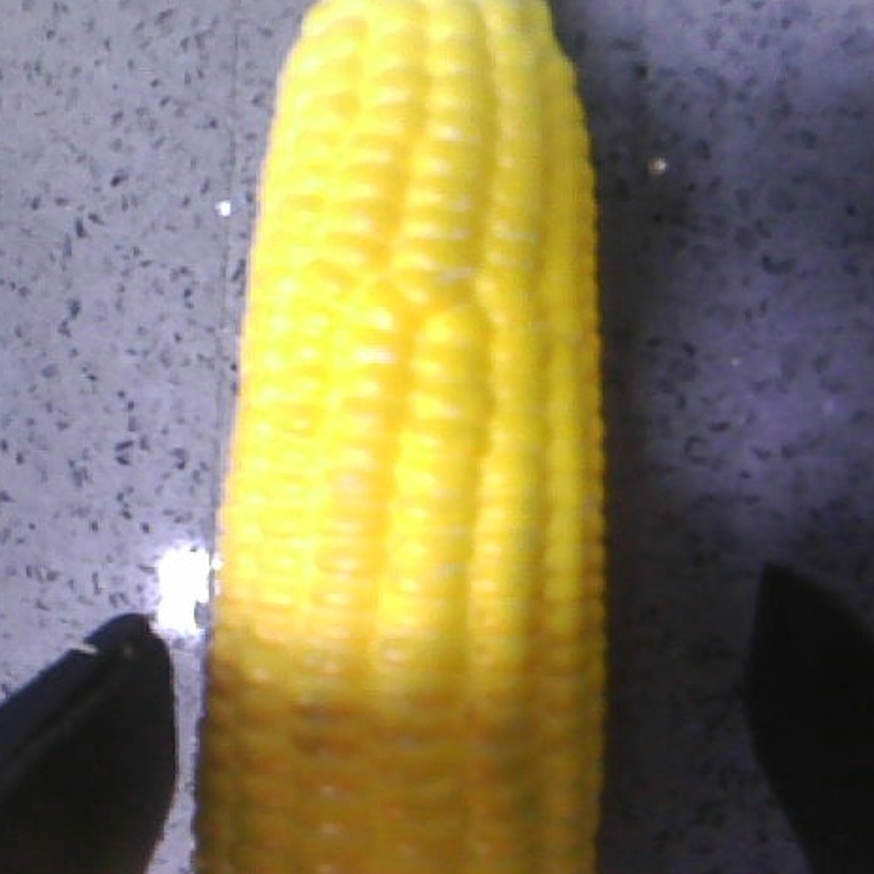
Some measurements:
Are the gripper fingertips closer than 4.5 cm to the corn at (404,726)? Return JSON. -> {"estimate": true}
